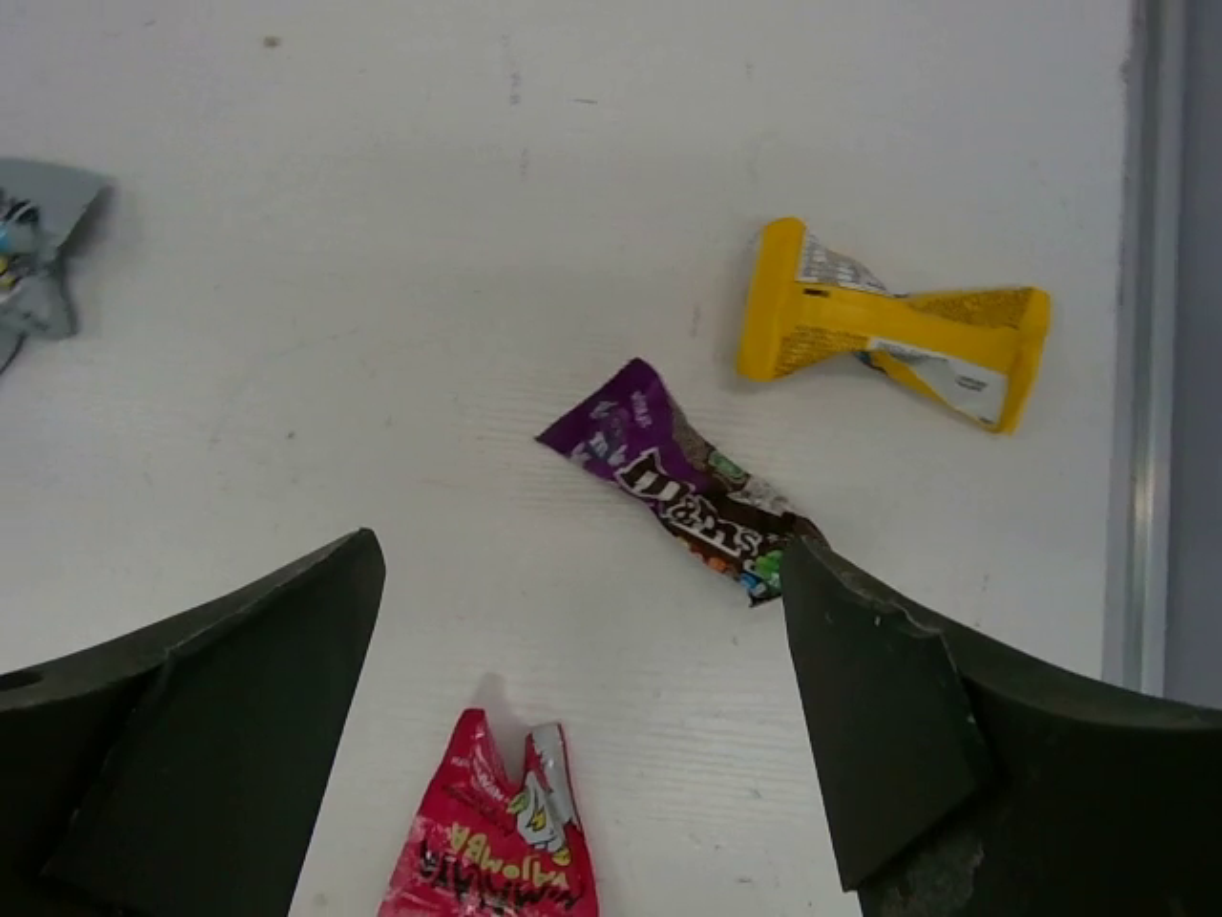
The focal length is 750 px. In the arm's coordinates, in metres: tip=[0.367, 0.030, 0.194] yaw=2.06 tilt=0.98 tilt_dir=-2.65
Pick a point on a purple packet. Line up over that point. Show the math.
Purple packet: pixel (625, 434)
Going straight down, the gripper lands at: (603, 547)
Gap right in the picture ≈ 0.009 m
Gap up in the picture ≈ 0.043 m
Picture right, in the arm's axes = (cos(yaw), sin(yaw)) = (cos(2.06), sin(2.06)) = (-0.470, 0.883)
Picture up, in the arm's axes = (-sin(yaw), cos(yaw)) = (-0.883, -0.470)
Move = gap right × picture right + gap up × picture up = 0.009 × (-0.470, 0.883) + 0.043 × (-0.883, -0.470) = (-0.042, -0.012) m
New position = tip + move = (0.367, 0.030) + (-0.042, -0.012) = (0.325, 0.018) m
Length of the move = √((-0.042)² + (-0.012)²) = 0.044 m
Lined up already (within 0.02 m)? 0.044 ≥ 0.02, so no
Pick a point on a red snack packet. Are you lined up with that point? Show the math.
Red snack packet: pixel (493, 849)
Going straight down, the gripper lands at: (603, 547)
Gap right in the picture ≈ -0.044 m
Gap up in the picture ≈ -0.123 m
Picture right, in the arm's axes = (cos(yaw), sin(yaw)) = (cos(2.06), sin(2.06)) = (-0.470, 0.883)
Picture up, in the arm's axes = (-sin(yaw), cos(yaw)) = (-0.883, -0.470)
Move = gap right × picture right + gap up × picture up = -0.044 × (-0.470, 0.883) + (-0.123) × (-0.883, -0.470) = (0.129, 0.019) m
New position = tip + move = (0.367, 0.030) + (0.129, 0.019) = (0.496, 0.049) m
Length of the move = √(0.129² + 0.019²) = 0.130 m
Lined up (within 0.02 m)? 0.130 ≥ 0.02, so no
